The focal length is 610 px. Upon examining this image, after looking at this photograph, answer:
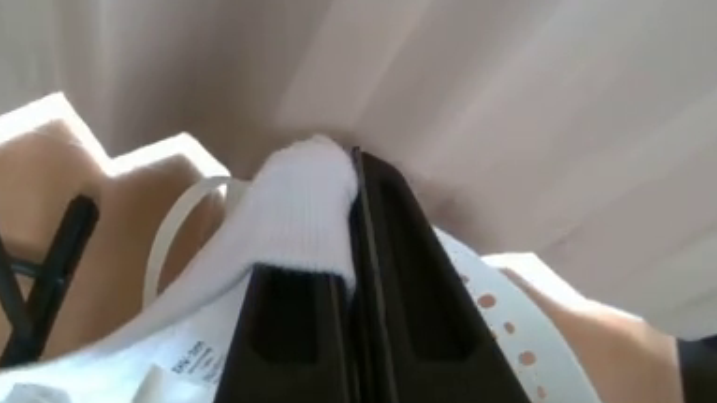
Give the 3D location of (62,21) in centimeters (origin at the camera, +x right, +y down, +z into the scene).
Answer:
(-33.7, -20.5, 66.1)

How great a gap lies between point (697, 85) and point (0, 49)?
76.5 cm

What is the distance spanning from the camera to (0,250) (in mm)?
492

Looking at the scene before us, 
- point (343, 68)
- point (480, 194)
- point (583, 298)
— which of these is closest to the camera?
point (343, 68)

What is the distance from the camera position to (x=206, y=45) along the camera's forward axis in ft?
2.193

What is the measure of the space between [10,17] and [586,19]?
621 millimetres

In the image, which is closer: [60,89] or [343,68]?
[343,68]

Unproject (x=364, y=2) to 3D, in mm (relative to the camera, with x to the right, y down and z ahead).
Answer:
(4, -184, 569)

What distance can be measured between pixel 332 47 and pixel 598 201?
39.5 centimetres

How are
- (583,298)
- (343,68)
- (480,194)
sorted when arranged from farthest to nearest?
1. (583,298)
2. (480,194)
3. (343,68)

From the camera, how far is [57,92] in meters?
0.824

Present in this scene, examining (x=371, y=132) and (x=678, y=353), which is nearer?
(x=371, y=132)

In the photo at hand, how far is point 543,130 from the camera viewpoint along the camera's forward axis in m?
0.677

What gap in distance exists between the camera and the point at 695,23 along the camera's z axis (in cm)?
53.4

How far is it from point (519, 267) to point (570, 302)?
0.370 ft

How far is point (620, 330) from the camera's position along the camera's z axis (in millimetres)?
1081

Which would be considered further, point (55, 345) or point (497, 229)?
point (497, 229)

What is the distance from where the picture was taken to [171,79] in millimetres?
714

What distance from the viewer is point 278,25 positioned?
0.610 metres

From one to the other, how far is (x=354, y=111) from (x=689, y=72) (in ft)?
1.104

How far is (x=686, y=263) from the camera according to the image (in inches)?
34.74

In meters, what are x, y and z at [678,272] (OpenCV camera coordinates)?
(0.445, 0.100, 0.904)

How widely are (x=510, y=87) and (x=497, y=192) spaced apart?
0.215 meters
